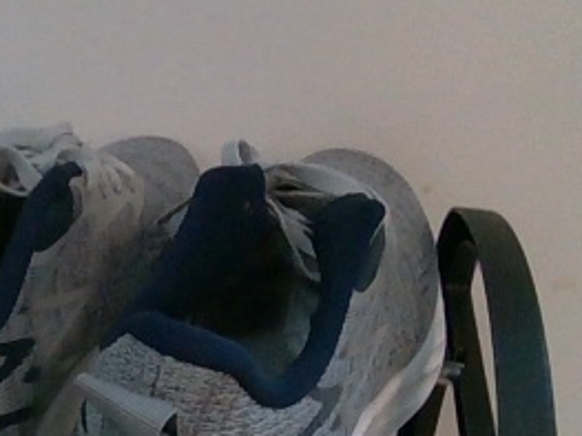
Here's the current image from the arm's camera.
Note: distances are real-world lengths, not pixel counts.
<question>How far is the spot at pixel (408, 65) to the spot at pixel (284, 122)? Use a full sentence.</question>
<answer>The spot at pixel (408, 65) and the spot at pixel (284, 122) are 6.0 cm apart.</answer>
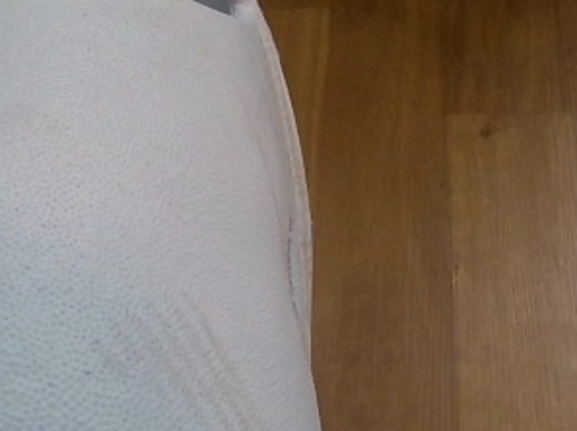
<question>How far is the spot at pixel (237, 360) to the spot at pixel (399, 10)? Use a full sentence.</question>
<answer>The spot at pixel (237, 360) and the spot at pixel (399, 10) are 71.8 cm apart.</answer>
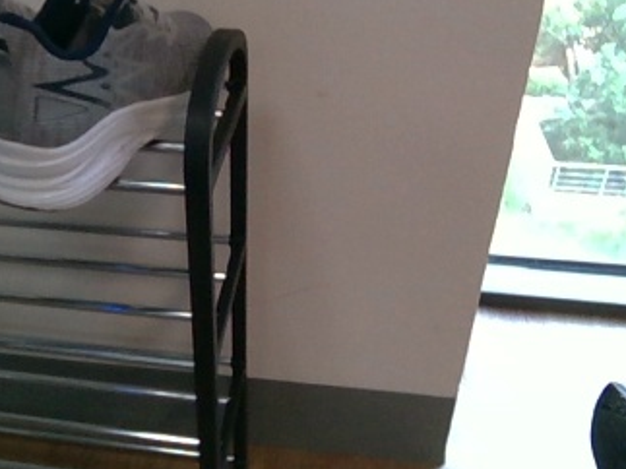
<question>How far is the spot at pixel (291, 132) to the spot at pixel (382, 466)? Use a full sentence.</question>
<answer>The spot at pixel (291, 132) and the spot at pixel (382, 466) are 49.4 cm apart.</answer>
